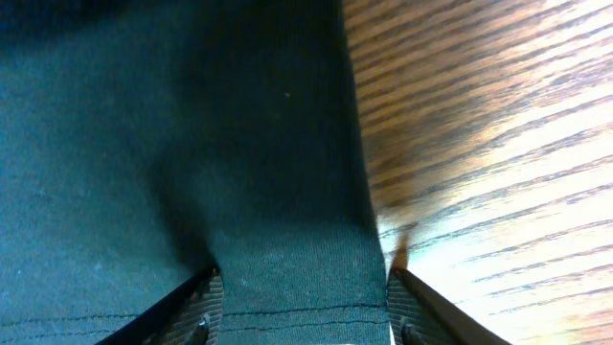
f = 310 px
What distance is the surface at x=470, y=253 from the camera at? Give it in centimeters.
approx. 8.9 cm

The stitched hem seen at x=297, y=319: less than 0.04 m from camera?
no

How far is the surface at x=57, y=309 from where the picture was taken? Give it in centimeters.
approx. 10.2 cm

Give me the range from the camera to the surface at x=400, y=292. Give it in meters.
approx. 0.084 m

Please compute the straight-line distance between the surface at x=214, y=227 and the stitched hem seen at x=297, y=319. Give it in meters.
approx. 0.039 m

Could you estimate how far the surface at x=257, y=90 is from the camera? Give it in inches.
approx. 2.6 in

